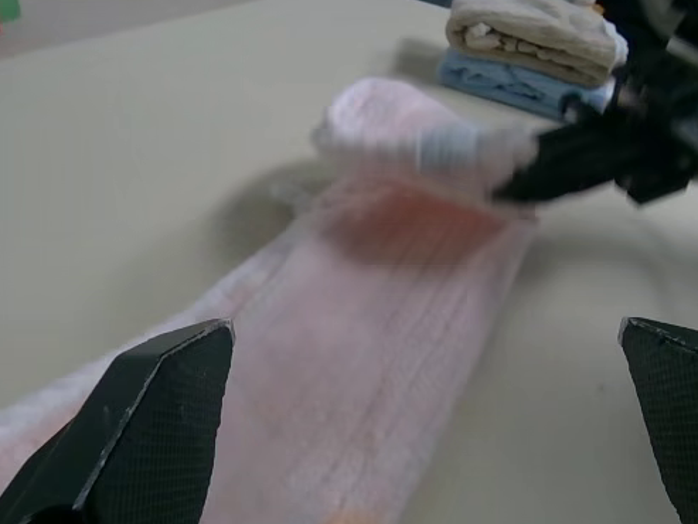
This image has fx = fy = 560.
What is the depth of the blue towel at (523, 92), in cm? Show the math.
True size ≈ 3.5 cm
Edge pixels: (520, 108), (528, 69)
Apparent size = √((528 - 520)² + (108 - 69)²) = 40 px
Depth = focal length × true size / apparent size = 560 × 3.5 / 40 = 49.0 cm
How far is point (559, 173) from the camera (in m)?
0.263
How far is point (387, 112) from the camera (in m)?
0.290
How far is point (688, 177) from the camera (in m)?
0.269
